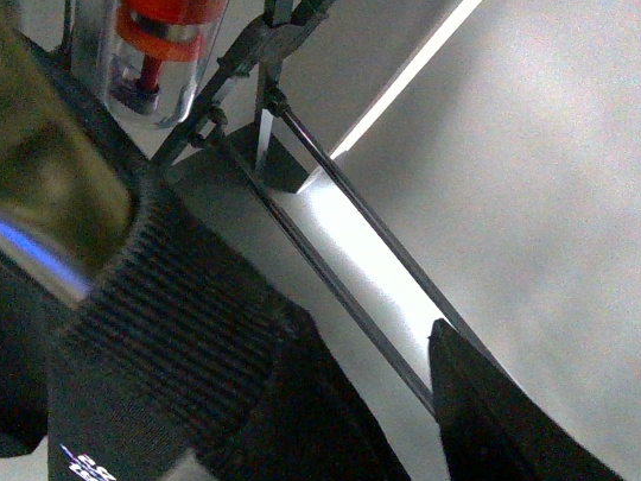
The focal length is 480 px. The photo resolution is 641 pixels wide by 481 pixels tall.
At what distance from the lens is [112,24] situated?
40.0 cm

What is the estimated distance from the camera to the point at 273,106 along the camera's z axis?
945 mm

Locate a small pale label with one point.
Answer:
[100,475]

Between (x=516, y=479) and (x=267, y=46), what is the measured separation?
0.78 m

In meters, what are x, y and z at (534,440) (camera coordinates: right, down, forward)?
(0.031, 0.028, 0.067)

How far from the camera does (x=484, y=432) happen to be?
0.07 m

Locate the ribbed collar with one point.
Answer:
(189, 331)

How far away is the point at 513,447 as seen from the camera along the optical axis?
0.07 m

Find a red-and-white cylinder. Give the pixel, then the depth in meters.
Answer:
(166, 21), 0.383 meters

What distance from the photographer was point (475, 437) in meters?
0.08

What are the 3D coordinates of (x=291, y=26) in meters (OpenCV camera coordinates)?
(-0.046, -0.337, 0.745)

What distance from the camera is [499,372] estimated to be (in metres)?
0.08

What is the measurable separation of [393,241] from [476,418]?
0.88m

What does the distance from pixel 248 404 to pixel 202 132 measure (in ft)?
2.83

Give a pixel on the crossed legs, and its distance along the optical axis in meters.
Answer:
(278, 58), 0.830 meters

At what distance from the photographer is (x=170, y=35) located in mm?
397

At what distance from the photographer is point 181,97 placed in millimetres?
488
